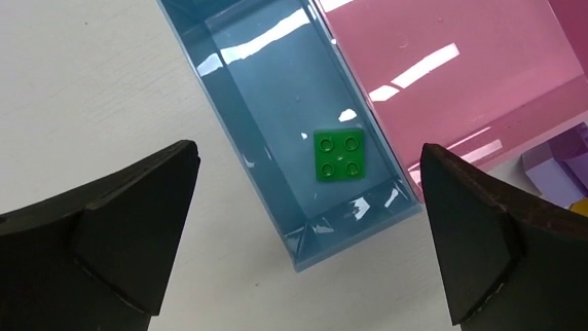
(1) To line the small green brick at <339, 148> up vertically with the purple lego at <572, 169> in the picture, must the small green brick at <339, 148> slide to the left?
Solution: no
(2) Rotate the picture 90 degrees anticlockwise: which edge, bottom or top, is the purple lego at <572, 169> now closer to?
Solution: top
